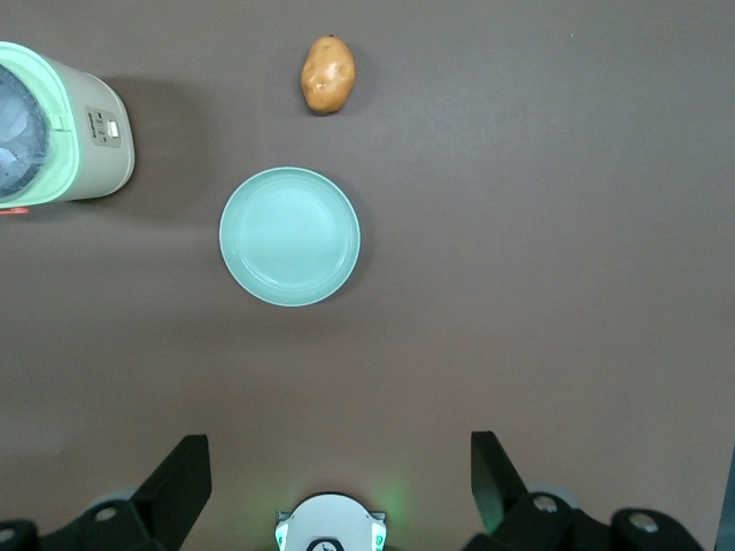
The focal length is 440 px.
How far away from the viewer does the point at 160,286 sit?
Around 0.656 meters
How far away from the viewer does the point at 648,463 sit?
Around 0.742 meters
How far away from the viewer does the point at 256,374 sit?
Around 0.689 meters
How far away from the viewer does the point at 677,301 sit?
Around 0.681 meters
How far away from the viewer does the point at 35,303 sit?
Around 0.657 meters
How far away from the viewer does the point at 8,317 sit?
Around 0.660 meters
